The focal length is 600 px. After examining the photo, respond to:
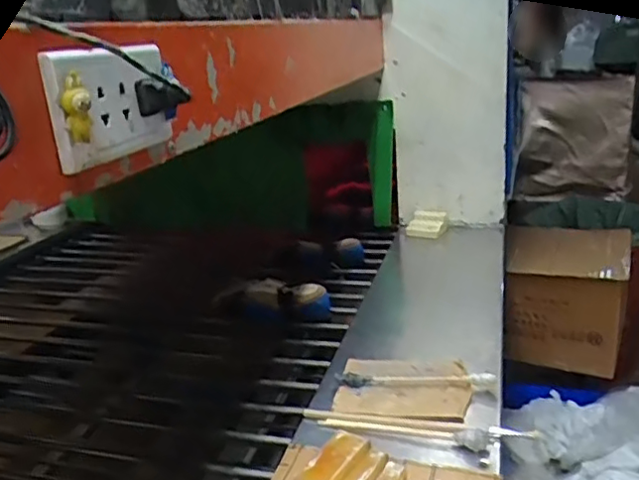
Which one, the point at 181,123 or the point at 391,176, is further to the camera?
the point at 391,176

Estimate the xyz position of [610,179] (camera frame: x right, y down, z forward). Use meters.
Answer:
(1.159, -0.243, 2.386)

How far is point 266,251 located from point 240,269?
0.244 ft

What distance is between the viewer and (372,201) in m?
1.617

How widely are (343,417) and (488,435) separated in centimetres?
17.2

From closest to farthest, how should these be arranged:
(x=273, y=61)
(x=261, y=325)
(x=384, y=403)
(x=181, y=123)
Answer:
(x=181, y=123)
(x=273, y=61)
(x=384, y=403)
(x=261, y=325)

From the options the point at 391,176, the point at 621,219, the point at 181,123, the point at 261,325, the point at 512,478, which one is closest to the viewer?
the point at 181,123

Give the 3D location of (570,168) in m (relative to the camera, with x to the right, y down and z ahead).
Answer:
(0.986, -0.283, 2.361)

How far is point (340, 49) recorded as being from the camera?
1027 mm

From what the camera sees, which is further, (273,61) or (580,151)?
(580,151)

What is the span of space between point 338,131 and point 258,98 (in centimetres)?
83.4

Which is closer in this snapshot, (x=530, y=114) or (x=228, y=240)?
(x=228, y=240)

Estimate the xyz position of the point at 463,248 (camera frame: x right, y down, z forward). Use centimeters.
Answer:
(33.3, 1.9, 138.1)

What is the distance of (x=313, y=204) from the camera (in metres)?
1.712

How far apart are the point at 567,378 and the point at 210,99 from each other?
4.441 ft

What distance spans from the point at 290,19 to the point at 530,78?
1788 millimetres

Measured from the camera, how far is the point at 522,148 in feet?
7.823

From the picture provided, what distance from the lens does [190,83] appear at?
506mm

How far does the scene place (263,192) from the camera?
1.568 m

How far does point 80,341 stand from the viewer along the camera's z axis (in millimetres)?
1115

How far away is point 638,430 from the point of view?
53.57 inches

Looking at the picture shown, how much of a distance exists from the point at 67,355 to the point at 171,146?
2.436 ft

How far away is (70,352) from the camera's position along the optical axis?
42.61 inches
